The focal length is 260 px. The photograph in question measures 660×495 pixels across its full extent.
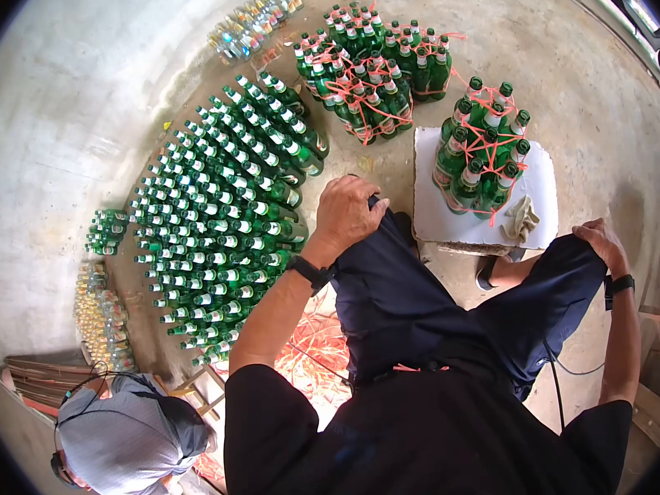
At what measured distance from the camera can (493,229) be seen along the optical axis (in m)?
0.57

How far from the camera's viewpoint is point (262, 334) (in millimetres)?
348

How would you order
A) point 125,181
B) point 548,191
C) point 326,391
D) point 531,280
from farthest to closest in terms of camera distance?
point 125,181
point 326,391
point 548,191
point 531,280

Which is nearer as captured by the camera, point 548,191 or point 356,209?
point 356,209

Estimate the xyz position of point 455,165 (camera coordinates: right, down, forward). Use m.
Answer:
(0.261, -0.169, 0.463)

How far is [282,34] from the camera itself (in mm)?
1087

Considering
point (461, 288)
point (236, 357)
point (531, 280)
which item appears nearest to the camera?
point (236, 357)

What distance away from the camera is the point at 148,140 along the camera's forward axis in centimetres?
117.0

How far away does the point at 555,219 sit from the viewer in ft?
1.69

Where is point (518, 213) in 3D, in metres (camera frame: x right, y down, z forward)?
(0.500, -0.087, 0.536)

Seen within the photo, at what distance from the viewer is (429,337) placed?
0.40 m

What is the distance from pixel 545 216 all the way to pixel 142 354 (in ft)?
7.09

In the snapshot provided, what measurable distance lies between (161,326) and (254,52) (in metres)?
1.64

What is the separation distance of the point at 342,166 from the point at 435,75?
0.50 m

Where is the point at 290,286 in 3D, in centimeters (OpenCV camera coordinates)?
(-5.9, 5.8, 37.1)

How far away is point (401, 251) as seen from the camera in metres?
0.43

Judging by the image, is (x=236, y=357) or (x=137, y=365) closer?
(x=236, y=357)

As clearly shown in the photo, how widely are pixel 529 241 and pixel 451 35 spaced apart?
0.67m

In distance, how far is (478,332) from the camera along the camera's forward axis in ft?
1.27

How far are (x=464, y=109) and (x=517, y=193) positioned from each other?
13.52 inches

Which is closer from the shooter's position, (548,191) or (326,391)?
(548,191)

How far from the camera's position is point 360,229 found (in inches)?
15.03

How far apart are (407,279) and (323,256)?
0.17 m
